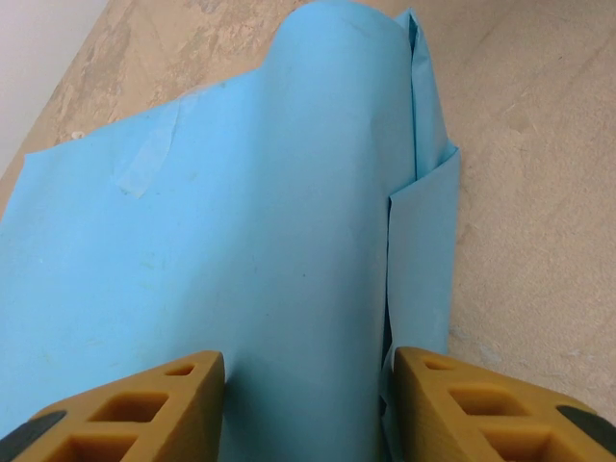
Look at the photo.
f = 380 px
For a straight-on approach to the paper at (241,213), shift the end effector 20 millimetres left and 28 millimetres up.
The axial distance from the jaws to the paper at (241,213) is 32 millimetres.
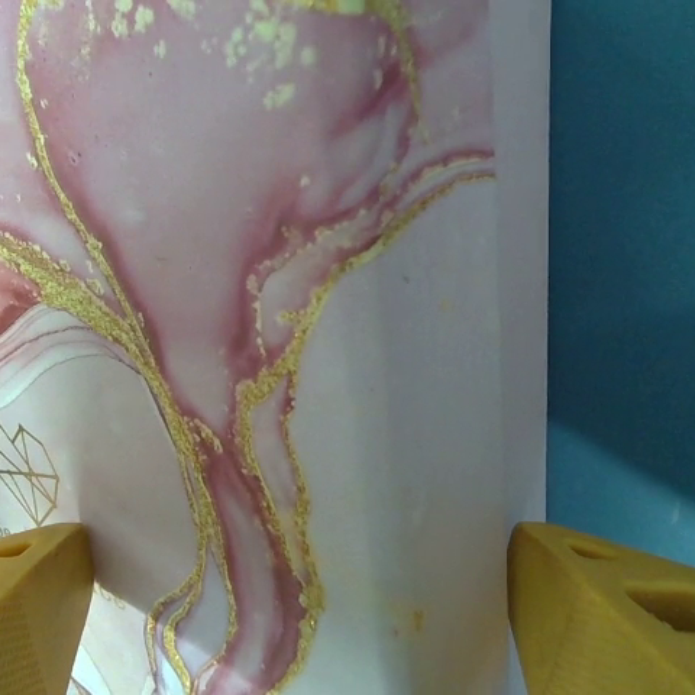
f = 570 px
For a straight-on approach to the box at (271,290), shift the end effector 2 millimetres left and 54 millimetres up.
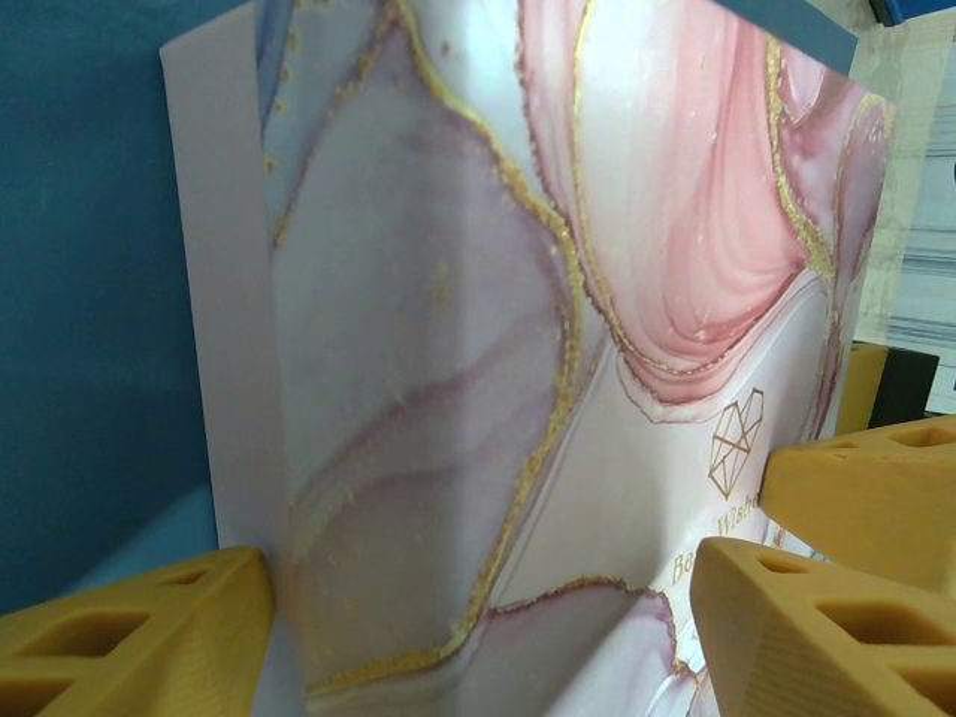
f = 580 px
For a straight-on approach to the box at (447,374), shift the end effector 3 millimetres left and 47 millimetres up.
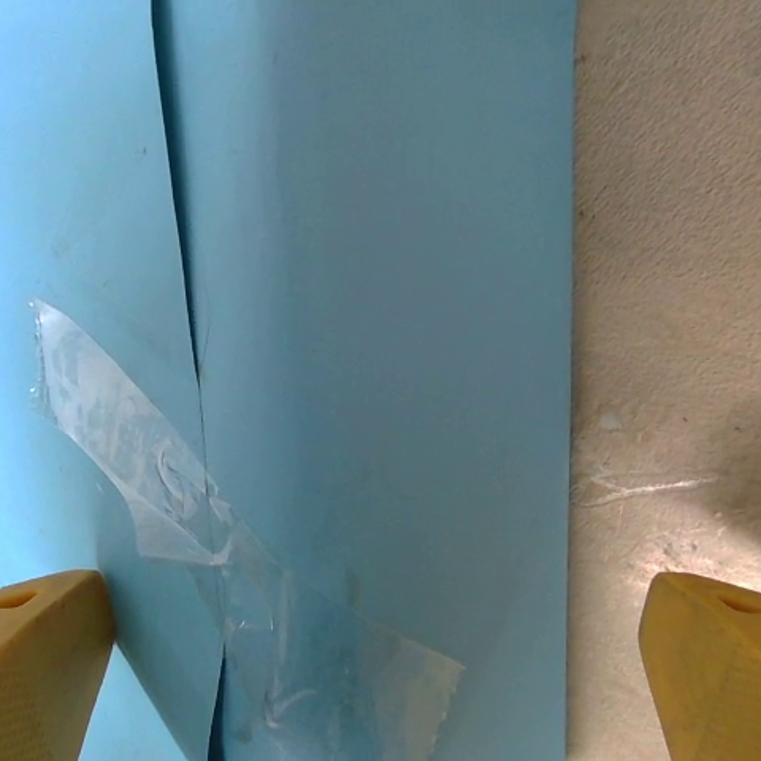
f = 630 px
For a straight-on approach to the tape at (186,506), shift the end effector 26 millimetres left and 19 millimetres up.
